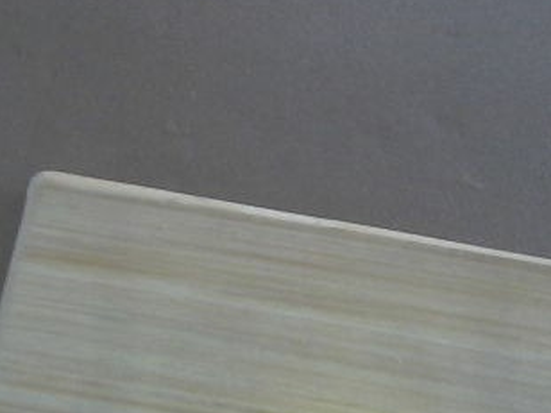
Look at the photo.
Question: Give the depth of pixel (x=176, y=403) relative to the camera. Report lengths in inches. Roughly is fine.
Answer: 7 in

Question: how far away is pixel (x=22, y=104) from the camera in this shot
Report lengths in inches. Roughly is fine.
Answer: 8 in

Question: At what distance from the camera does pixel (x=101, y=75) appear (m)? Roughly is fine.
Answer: 0.20 m

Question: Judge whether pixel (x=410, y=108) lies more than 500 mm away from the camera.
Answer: no

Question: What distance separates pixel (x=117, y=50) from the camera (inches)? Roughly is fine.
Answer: 8 in

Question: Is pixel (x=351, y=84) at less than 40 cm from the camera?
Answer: yes

